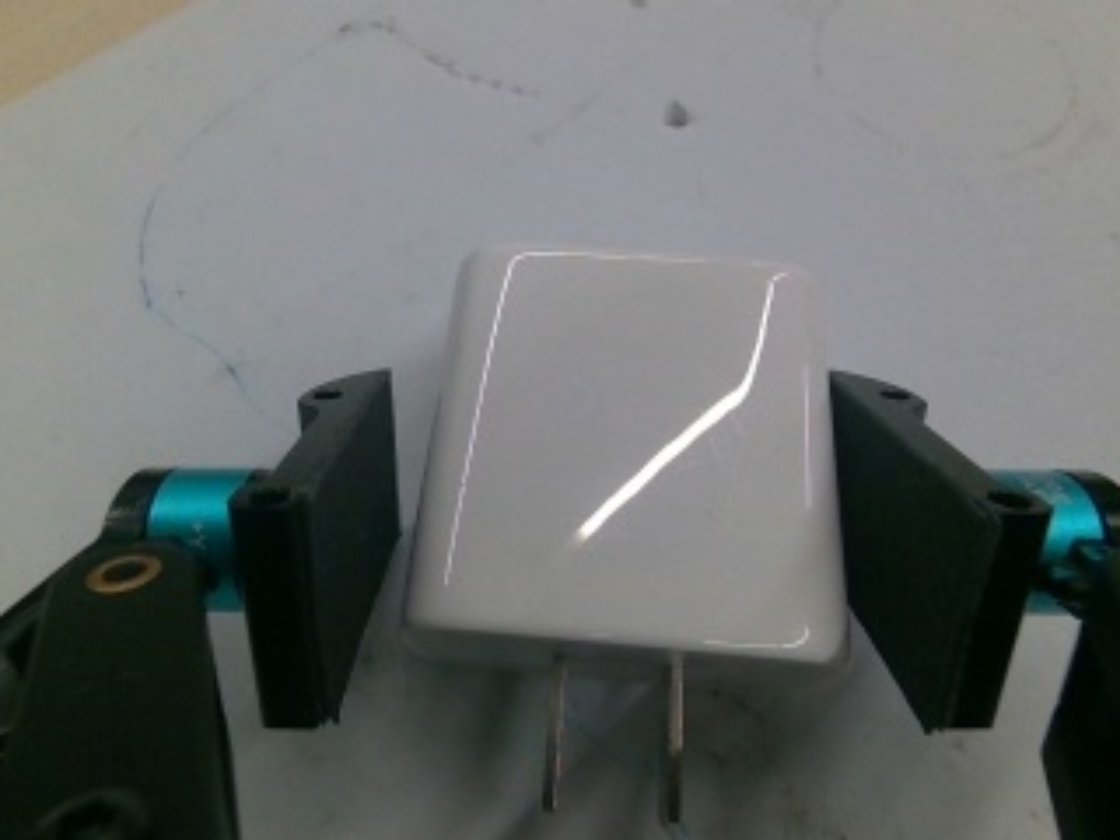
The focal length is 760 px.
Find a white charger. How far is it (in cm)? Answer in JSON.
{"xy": [628, 474], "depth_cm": 7.8}
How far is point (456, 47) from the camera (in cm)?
15.0
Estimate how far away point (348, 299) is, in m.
0.123
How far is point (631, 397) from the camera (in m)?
0.081
